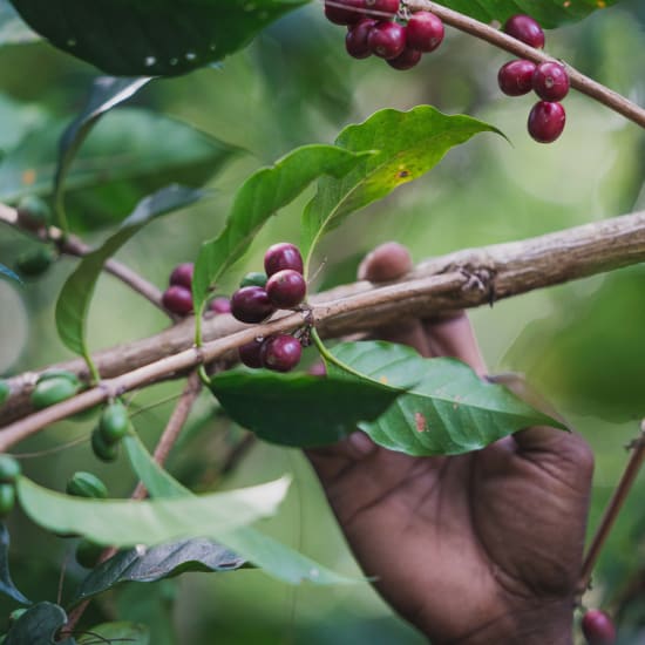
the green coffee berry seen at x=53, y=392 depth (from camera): 37.4 centimetres
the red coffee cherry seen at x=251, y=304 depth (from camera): 41.0 centimetres
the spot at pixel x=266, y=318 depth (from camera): 41.7 centimetres
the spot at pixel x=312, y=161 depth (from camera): 38.0 centimetres
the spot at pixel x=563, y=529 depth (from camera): 53.0 centimetres
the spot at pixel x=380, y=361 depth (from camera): 44.5 centimetres
